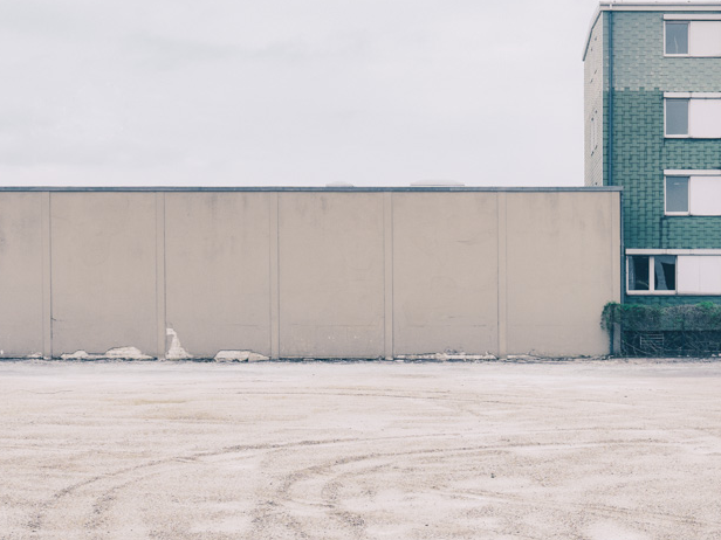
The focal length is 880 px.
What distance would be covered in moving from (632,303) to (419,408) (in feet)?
60.8

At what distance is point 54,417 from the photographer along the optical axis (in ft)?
41.1

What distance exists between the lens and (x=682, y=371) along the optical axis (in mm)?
22477

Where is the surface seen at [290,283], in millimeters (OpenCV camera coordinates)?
(-2066, 404, 26167)

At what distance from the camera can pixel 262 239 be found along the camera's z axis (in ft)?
86.1

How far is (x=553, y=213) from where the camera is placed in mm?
26633

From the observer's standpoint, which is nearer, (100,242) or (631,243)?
(100,242)

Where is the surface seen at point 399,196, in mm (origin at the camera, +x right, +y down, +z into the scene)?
(1171, -2184, 26523)

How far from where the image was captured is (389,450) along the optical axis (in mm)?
10114

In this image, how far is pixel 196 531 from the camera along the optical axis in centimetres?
658

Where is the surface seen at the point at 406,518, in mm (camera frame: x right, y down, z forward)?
(369, 1986, 7014)

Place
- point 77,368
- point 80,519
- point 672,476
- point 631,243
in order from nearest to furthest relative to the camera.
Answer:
point 80,519
point 672,476
point 77,368
point 631,243

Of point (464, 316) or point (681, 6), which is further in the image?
point (681, 6)

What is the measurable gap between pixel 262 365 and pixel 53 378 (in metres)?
6.29

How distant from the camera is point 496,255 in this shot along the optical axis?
26.4 m

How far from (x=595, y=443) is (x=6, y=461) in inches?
263

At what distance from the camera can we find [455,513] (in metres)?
7.14

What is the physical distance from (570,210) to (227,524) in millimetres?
21543

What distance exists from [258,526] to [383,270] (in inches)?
774

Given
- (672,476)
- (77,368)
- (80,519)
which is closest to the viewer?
(80,519)

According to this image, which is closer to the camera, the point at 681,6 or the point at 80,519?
the point at 80,519

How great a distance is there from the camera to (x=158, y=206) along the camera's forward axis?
26.3 metres

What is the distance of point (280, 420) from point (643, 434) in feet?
16.0
